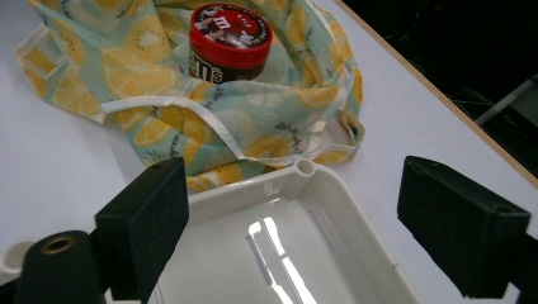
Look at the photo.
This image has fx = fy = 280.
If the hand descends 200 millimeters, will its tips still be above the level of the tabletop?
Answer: no
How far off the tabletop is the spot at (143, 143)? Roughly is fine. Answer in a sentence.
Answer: Its height is 32 millimeters.
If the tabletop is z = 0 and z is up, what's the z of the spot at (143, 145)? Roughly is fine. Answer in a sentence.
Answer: Its height is 31 millimeters.
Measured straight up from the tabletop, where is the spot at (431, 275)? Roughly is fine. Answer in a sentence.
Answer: Its height is 0 millimeters.
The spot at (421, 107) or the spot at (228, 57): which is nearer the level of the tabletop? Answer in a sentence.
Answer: The spot at (421, 107) is lower.
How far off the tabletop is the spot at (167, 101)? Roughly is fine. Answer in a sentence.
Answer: Its height is 52 millimeters.
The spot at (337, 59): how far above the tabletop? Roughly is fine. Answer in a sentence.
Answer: Its height is 55 millimeters.
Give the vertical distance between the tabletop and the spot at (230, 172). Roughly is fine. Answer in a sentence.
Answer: It's 26 millimeters up.
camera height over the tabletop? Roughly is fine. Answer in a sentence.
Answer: It's 192 millimeters up.
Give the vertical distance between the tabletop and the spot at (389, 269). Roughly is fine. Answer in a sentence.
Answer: It's 35 millimeters up.
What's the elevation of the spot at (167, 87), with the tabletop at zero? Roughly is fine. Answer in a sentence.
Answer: Its height is 52 millimeters.
